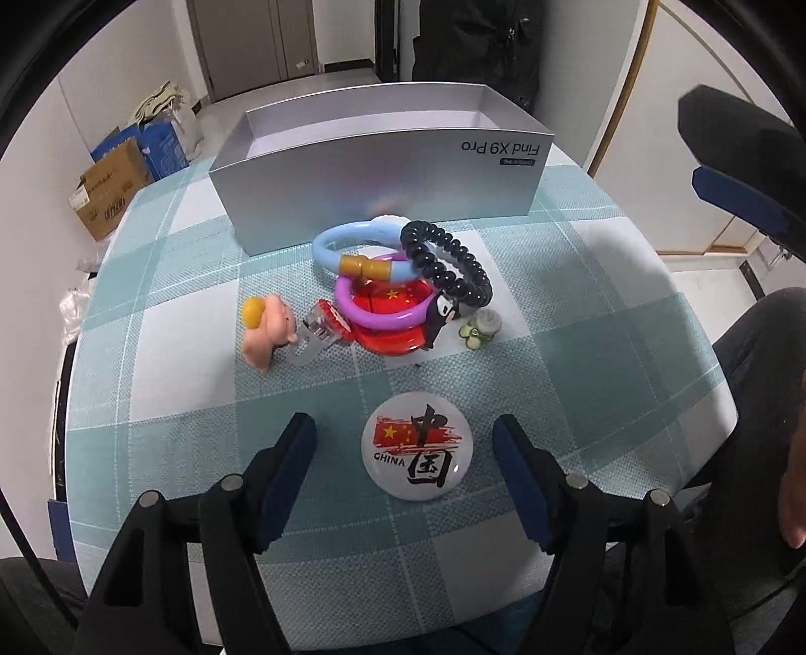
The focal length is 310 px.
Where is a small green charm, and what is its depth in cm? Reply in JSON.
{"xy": [479, 330], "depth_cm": 13.3}
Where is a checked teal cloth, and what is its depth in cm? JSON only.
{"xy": [603, 362], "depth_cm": 13.5}
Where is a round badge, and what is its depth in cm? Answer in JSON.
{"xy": [418, 440], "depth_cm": 11.3}
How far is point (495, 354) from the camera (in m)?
0.137
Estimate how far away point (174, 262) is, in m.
0.167
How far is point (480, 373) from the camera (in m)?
0.133
